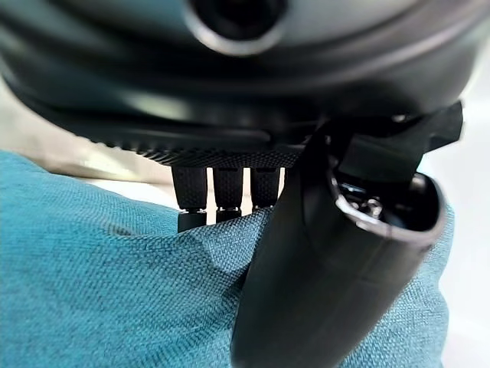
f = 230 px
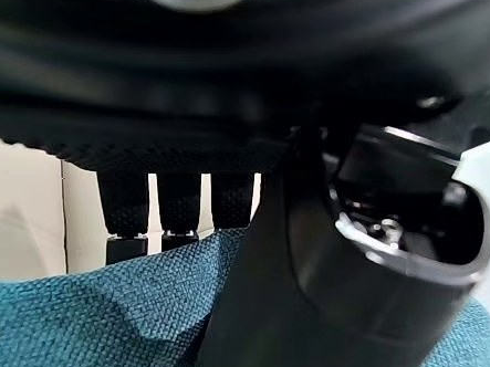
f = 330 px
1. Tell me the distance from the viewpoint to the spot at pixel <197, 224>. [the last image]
Relative to the camera, the spot at pixel <197, 224> sits at a depth of 0.15 meters.
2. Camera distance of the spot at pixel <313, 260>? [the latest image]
Along the camera's viewing axis, the spot at pixel <313, 260> is 0.07 meters out.
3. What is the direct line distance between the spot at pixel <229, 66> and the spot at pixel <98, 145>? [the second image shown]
The actual distance between the spot at pixel <229, 66> and the spot at pixel <98, 145> is close to 0.04 meters.
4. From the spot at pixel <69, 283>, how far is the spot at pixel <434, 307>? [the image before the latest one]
Straight-line distance, the spot at pixel <69, 283> to the spot at pixel <434, 307>: 0.16 meters.
